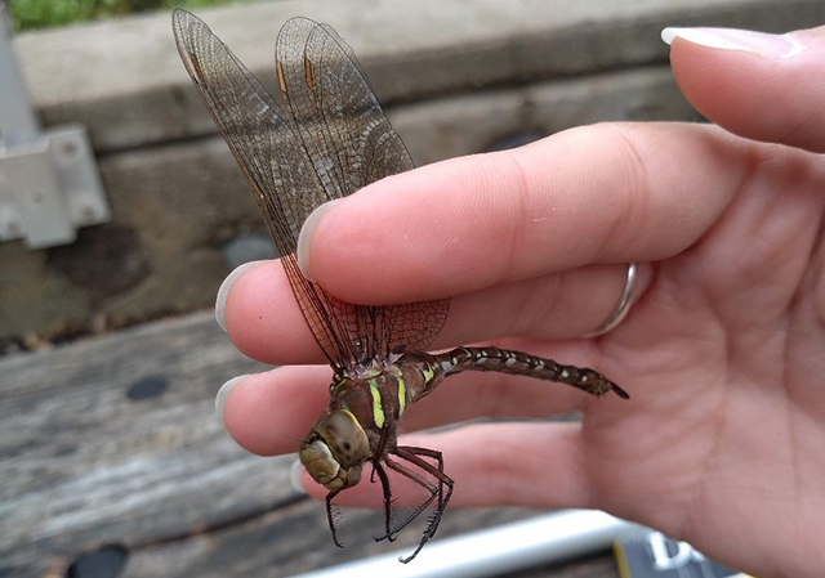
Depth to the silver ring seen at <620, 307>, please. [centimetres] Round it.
Around 18cm.

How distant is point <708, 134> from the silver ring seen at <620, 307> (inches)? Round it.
Straight line: 1in.

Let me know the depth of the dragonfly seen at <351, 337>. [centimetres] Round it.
Roughly 17cm from the viewpoint.

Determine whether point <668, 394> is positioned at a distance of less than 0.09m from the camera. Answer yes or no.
no

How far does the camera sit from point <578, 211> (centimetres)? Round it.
Close to 16cm.

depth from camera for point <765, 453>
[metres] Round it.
0.18m.

